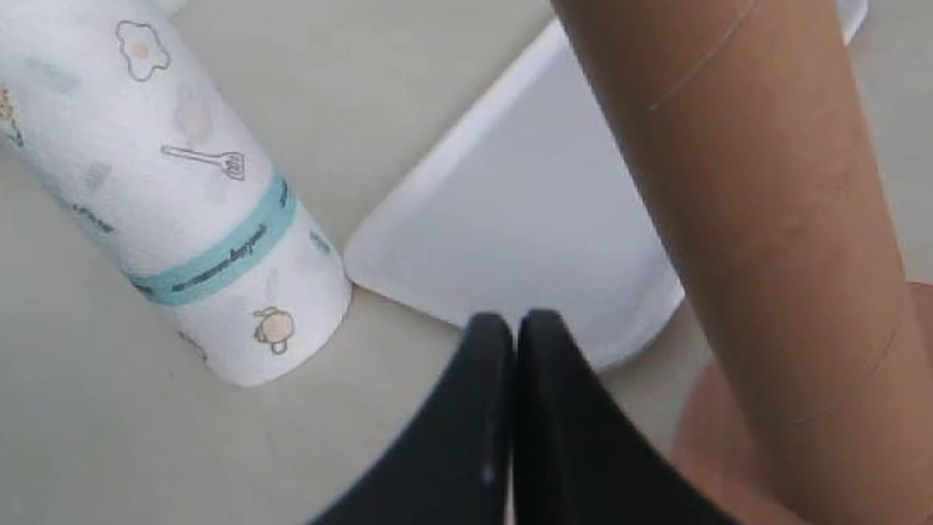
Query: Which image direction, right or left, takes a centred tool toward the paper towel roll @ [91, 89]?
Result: left
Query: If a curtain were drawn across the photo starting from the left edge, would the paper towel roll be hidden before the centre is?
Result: yes
